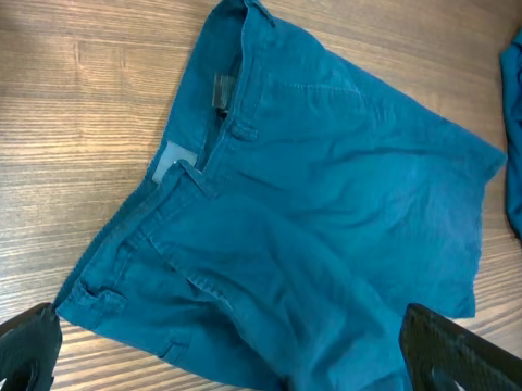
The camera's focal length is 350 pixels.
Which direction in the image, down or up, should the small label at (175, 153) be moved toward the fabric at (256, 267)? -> down
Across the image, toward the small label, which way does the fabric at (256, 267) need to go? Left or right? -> left
